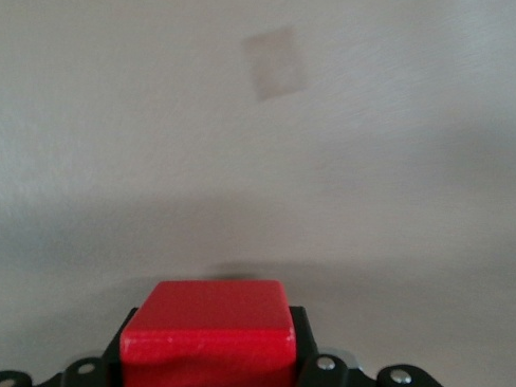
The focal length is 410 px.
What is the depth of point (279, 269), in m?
0.185
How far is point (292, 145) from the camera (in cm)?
18.3
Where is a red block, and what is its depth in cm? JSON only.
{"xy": [209, 345], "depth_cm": 11.7}
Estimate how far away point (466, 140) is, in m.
0.182
